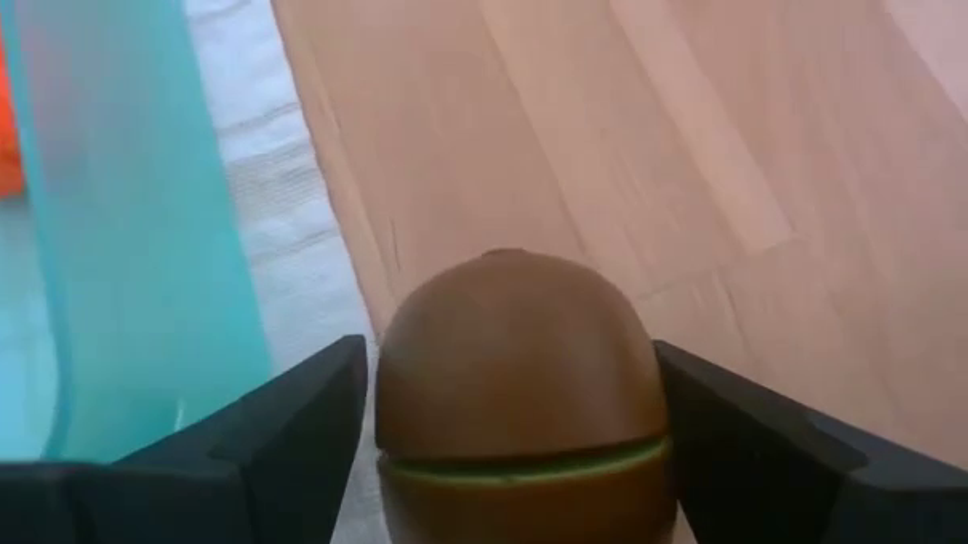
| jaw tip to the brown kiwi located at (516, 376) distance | 1 in. |
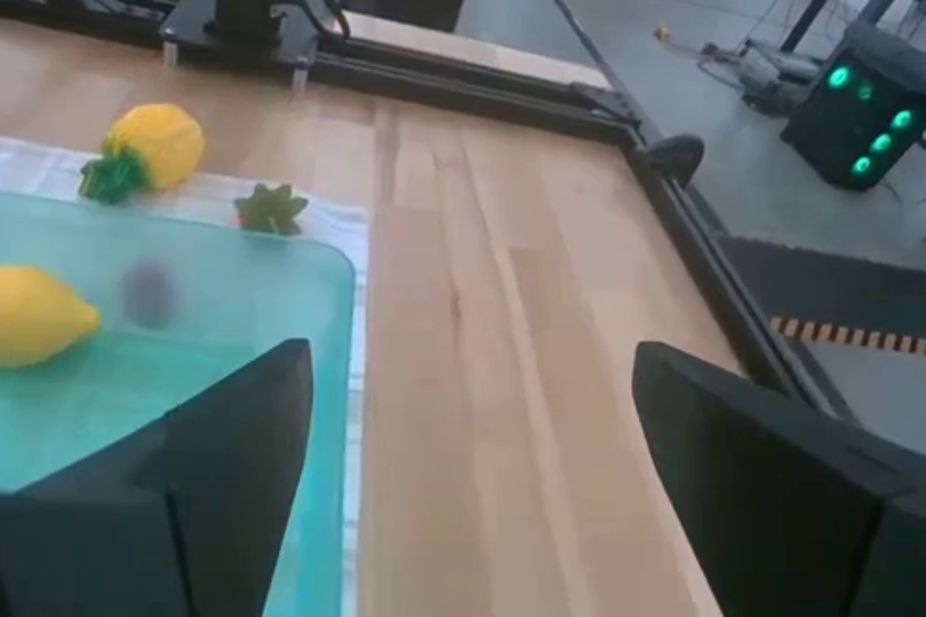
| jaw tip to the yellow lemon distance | 8 in. |
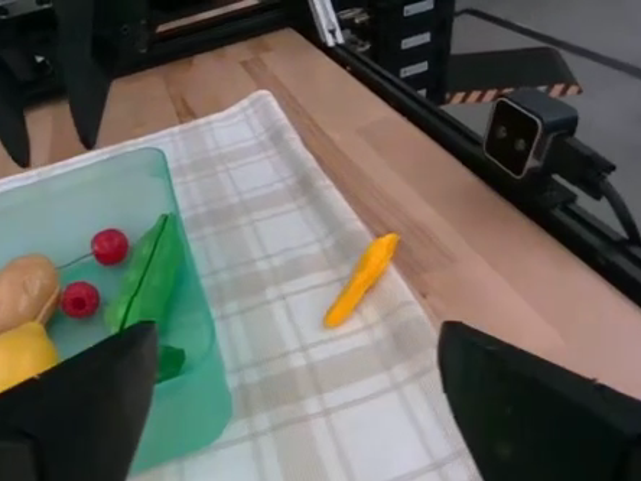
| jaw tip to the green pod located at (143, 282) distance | 7 in. |
